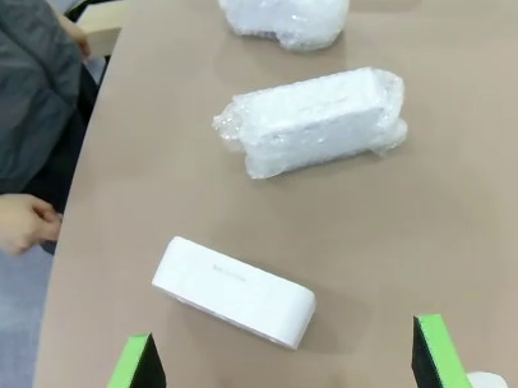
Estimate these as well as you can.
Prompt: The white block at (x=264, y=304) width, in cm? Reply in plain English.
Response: Around 4.9 cm, I'd say.

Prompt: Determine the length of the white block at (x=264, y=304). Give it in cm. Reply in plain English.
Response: around 13.5 cm

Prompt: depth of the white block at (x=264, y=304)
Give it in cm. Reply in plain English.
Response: Estimated at 36.3 cm.

